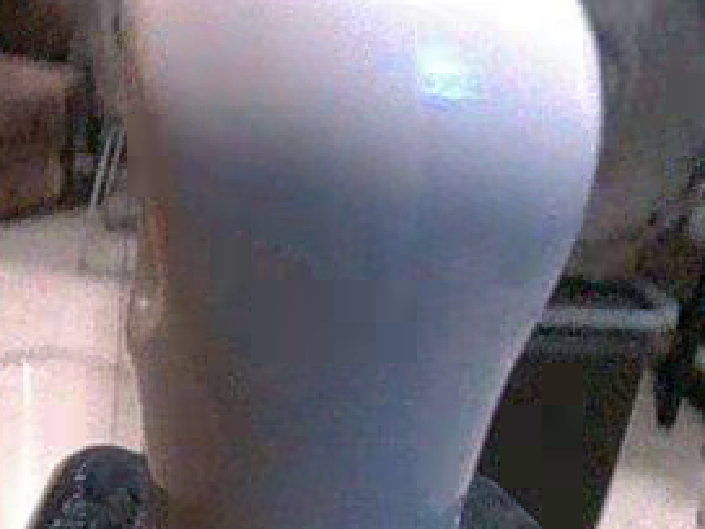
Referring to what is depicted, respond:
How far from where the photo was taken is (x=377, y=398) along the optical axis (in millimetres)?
57

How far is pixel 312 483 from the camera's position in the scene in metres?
0.06

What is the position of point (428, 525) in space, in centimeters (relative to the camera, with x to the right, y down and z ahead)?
(0.4, 1.5, 6.0)

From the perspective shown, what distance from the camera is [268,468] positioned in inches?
2.23

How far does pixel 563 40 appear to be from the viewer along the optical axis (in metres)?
0.06

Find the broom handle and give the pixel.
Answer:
[348, 304]

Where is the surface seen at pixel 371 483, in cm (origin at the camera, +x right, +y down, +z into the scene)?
(0.1, 1.2, 5.7)

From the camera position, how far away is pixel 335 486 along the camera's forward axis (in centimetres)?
5.7

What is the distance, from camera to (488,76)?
60 millimetres

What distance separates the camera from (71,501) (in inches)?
2.64

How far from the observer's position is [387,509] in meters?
0.06
